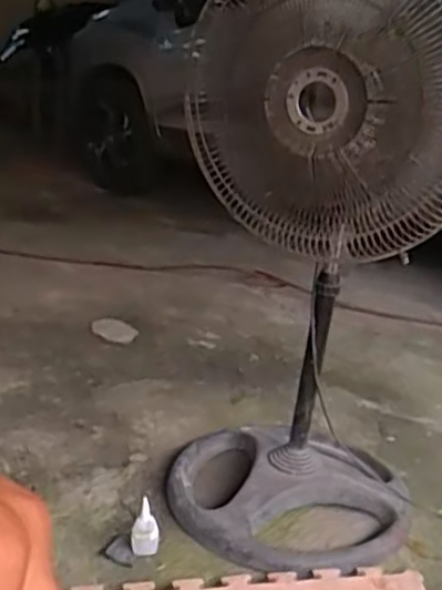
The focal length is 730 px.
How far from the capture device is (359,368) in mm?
2160

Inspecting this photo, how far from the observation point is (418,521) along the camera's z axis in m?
1.42

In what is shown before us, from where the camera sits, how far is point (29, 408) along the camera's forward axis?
180.1cm

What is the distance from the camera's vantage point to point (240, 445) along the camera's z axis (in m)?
1.61

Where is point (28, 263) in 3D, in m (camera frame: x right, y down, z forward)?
(-0.712, -0.117, 2.762)

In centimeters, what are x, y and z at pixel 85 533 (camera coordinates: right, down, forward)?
(-23.9, 42.4, 132.1)

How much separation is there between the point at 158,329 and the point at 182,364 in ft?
0.98

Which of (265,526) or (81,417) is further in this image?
(81,417)

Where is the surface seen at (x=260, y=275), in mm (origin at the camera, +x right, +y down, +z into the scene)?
(162, -79, 2964)

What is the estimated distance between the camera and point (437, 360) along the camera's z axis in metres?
2.29

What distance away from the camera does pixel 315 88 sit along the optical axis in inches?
42.11

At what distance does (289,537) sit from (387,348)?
1089 millimetres

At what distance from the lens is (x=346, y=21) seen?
99.9 centimetres

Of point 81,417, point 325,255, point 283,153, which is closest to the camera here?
point 283,153

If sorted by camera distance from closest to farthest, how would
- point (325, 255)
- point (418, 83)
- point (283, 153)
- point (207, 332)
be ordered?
point (418, 83), point (283, 153), point (325, 255), point (207, 332)

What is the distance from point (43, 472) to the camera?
1.51 meters

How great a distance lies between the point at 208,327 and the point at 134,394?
535mm

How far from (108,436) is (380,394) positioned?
76.0 centimetres

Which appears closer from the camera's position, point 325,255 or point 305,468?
point 325,255

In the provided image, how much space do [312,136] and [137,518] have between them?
71.0 cm

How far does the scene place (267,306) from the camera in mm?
2654

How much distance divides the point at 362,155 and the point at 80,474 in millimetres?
881

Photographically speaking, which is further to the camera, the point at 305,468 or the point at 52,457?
the point at 52,457
